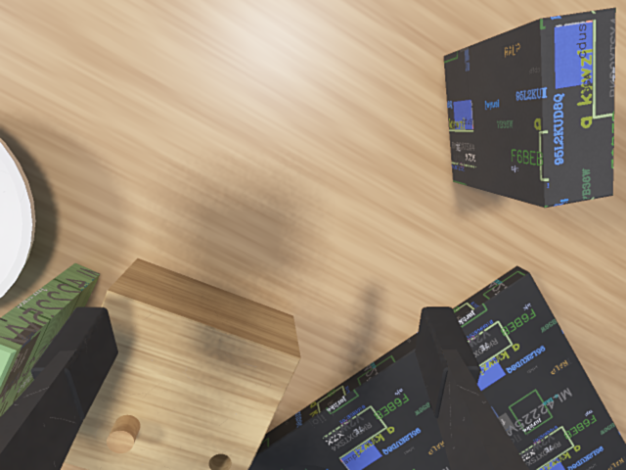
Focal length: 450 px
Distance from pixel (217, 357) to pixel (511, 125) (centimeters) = 12.1
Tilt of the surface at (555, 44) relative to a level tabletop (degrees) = 0
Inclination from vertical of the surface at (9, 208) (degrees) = 66
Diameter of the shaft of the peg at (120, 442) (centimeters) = 0.9
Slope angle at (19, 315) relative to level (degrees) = 90
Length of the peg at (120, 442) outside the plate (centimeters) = 0.8
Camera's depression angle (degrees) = 75
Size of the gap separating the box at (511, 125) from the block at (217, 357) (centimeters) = 8.8
